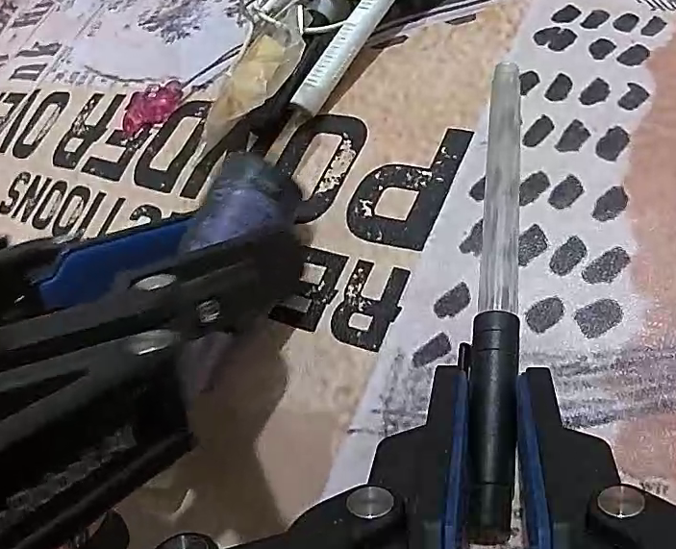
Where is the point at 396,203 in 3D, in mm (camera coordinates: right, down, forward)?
(16, -19, 161)

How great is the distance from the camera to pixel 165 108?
8.85 inches

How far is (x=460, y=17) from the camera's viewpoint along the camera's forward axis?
0.617 feet

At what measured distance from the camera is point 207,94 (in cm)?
21.8

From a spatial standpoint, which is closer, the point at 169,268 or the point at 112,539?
the point at 169,268

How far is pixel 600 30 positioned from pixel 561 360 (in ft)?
0.36

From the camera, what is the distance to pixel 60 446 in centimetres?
7.3

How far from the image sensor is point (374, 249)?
15.6cm

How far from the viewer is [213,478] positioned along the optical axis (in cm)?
14.4

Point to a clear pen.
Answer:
[500,222]

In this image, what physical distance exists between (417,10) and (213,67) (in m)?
0.08

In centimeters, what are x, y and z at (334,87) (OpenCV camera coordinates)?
(-0.3, -6.0, 18.6)

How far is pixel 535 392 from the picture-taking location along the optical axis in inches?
4.11

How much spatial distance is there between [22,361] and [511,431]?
91 mm

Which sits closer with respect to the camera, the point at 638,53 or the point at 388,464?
the point at 388,464

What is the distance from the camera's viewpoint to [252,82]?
7.29 inches

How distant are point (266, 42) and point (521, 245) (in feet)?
0.37

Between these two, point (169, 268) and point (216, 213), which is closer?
point (169, 268)
